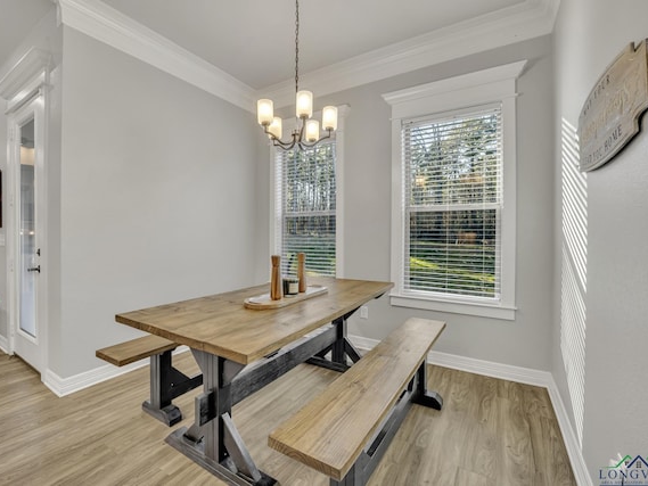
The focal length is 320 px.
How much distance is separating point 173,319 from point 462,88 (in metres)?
2.91

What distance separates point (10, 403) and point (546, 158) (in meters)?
4.39

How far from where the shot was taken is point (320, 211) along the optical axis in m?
3.62

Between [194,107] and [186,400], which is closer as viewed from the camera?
[186,400]

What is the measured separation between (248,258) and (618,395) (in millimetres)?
3478

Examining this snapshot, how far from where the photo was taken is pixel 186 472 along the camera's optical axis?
1.60m

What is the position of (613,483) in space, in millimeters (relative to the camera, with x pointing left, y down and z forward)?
(-1048, 871, 1184)

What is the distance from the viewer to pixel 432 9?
2550mm

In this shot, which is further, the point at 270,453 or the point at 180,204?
the point at 180,204

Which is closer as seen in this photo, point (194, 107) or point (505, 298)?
point (505, 298)

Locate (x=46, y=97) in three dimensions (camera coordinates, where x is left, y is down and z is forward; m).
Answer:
(2.19, -1.15, 2.44)

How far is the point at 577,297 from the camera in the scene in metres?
1.74

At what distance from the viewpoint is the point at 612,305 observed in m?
1.25

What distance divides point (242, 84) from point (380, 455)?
383 cm

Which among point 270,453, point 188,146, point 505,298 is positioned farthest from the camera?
point 188,146

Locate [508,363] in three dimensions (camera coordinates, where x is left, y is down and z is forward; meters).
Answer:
(-1.53, 1.00, 2.69)

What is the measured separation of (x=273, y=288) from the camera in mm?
1901

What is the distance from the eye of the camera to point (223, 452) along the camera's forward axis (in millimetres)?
1625

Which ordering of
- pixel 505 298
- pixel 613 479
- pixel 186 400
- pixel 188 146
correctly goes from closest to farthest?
pixel 613 479 → pixel 186 400 → pixel 505 298 → pixel 188 146

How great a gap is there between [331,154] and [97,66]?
2212 mm

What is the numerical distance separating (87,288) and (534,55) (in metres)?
4.01

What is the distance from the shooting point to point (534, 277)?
8.48ft

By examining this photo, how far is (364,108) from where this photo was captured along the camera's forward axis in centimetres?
330
